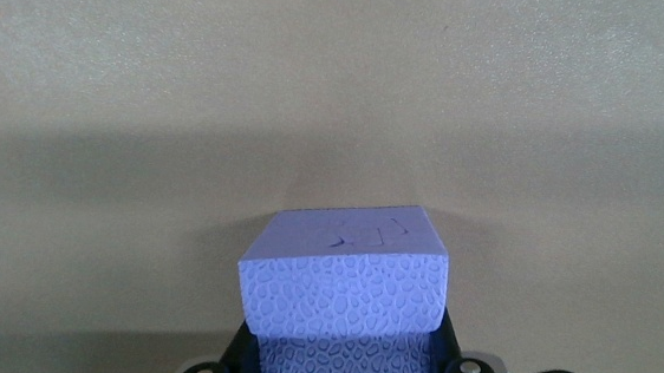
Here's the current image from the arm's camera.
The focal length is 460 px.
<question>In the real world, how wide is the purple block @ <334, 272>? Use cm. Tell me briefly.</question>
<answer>In reality, the purple block @ <334, 272> is 6 centimeters wide.</answer>
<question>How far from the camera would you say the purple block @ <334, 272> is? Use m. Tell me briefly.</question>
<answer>The purple block @ <334, 272> appears at a camera distance of 0.13 meters.</answer>
